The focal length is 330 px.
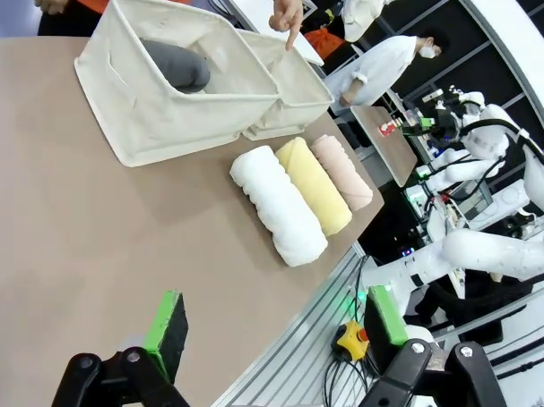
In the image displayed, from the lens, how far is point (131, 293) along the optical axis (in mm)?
332

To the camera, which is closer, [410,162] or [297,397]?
[297,397]

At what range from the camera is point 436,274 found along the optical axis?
87.9 cm

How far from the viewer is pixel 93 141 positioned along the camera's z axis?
0.387 meters

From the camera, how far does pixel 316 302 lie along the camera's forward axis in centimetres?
80.2

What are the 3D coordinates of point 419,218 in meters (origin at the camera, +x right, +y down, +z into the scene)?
(0.949, 0.096, 1.939)

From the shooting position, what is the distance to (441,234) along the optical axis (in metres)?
2.100

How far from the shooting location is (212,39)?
0.584m

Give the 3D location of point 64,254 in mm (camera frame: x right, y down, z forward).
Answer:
(-222, 54, 295)

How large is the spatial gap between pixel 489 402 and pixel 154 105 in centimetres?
39.5

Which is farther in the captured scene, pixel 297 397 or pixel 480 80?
pixel 480 80

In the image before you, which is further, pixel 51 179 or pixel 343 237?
pixel 343 237

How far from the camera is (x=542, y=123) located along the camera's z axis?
8.733 feet

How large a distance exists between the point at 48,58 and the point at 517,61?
13.104ft

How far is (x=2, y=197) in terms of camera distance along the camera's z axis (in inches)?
10.33

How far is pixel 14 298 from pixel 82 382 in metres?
0.247

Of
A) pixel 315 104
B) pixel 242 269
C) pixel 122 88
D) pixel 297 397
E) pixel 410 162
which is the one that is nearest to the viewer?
pixel 122 88

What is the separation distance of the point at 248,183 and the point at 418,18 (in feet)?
12.573

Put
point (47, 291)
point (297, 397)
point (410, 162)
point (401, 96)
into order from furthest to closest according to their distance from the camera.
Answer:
point (401, 96) → point (410, 162) → point (297, 397) → point (47, 291)

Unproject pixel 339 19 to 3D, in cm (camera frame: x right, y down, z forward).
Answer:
(61.8, -169.7, 261.3)

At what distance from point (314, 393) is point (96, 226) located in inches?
22.52

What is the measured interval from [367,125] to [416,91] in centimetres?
202.0

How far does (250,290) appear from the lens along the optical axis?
0.467 m
